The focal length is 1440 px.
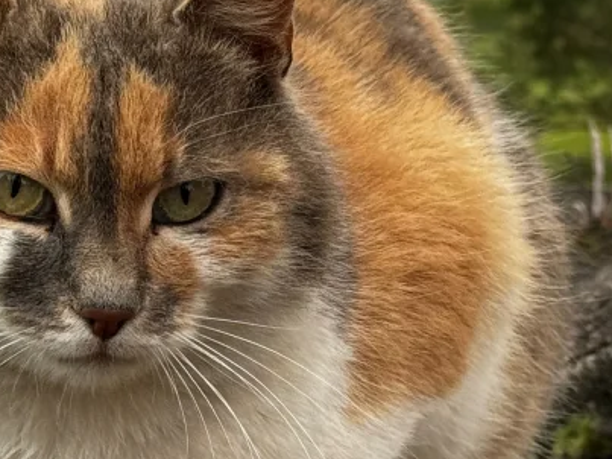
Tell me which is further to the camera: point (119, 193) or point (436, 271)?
point (436, 271)

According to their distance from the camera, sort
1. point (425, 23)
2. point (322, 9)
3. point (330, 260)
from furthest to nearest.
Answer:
point (425, 23), point (322, 9), point (330, 260)

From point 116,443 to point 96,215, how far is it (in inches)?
9.6

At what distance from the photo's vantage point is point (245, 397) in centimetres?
144

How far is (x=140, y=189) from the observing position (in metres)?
1.33

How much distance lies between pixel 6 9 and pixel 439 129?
62 cm

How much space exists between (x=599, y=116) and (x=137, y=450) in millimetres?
11222

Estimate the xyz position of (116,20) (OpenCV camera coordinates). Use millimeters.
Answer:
(-189, -208, 1454)

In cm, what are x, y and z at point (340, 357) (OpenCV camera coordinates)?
(4, 14, 153)

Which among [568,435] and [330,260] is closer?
[330,260]

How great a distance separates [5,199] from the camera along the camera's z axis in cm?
134

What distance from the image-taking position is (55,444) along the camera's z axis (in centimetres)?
141

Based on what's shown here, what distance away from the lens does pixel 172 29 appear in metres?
1.46

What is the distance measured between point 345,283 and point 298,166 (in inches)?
5.7

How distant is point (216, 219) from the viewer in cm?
139

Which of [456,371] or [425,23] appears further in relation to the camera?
[425,23]

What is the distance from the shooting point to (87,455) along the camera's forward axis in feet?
4.61

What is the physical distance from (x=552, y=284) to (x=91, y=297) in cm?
101

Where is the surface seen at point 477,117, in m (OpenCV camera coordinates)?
(0.25, -0.16, 2.12)

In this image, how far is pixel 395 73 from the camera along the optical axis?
190cm

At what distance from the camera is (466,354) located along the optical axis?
172 cm

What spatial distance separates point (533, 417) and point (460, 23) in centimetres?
97

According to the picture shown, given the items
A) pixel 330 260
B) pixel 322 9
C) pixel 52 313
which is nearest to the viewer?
pixel 52 313
